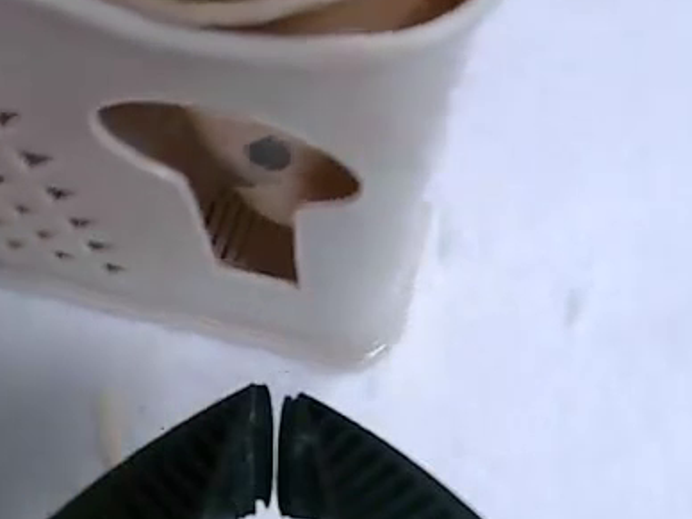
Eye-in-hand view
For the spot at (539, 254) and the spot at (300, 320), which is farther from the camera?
the spot at (539, 254)
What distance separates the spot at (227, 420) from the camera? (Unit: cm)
13.0 cm
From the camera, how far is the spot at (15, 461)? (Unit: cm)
23.9 cm
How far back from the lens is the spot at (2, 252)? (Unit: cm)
24.9 cm
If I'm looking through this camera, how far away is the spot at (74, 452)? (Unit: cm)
24.1 cm
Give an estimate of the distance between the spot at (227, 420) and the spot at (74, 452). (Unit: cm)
13.2 cm
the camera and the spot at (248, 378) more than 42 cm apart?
no
